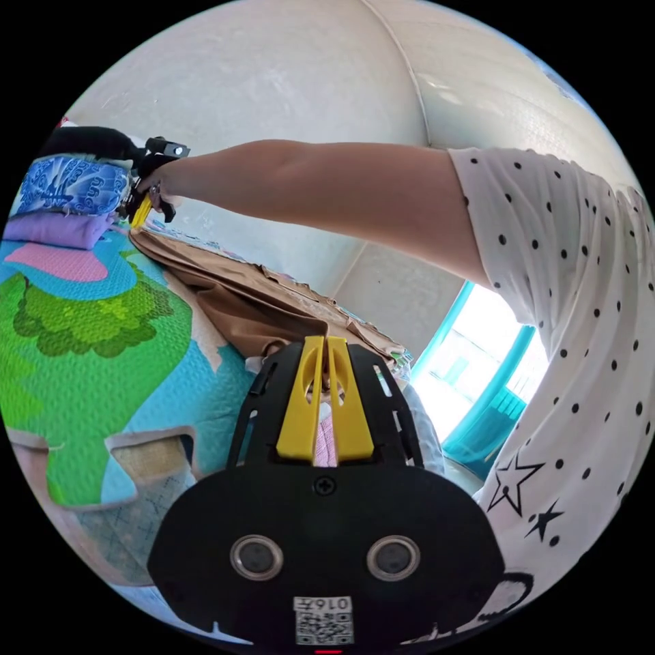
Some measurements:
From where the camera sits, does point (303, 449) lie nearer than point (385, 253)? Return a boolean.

True

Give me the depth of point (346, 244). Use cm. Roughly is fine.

178 cm.

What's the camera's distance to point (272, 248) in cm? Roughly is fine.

121 cm.

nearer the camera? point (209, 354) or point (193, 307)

Point (209, 354).

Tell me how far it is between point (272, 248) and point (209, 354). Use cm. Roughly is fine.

126 cm.

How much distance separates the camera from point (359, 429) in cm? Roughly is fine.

7 cm.

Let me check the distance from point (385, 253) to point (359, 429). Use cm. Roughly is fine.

202 cm.

